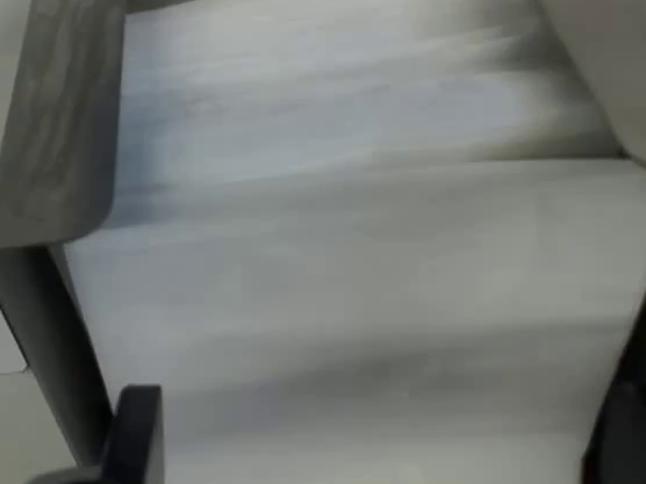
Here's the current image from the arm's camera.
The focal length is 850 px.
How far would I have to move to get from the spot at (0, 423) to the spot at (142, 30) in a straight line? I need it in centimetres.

17.9cm

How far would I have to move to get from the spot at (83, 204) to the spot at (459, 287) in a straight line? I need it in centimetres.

8.1cm

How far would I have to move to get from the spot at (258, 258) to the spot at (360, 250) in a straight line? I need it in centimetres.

2.1cm

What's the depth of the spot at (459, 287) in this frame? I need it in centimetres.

18.5cm

